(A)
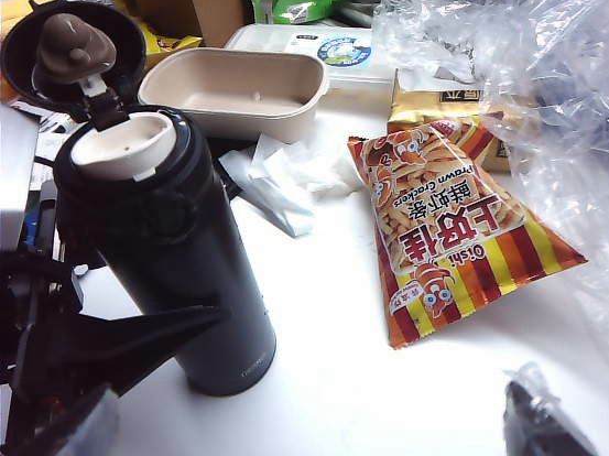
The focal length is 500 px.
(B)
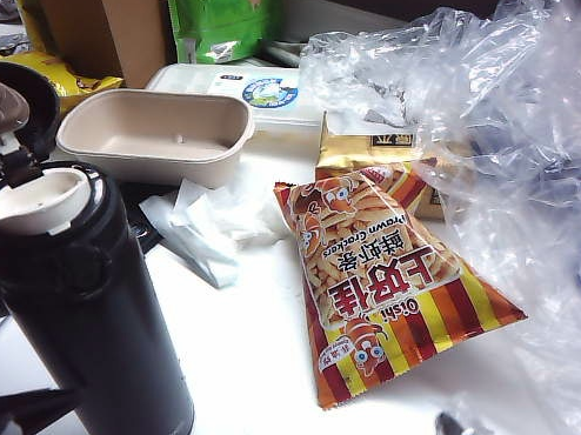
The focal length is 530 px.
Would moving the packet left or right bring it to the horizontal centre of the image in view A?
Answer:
Left
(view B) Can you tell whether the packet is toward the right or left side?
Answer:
Right
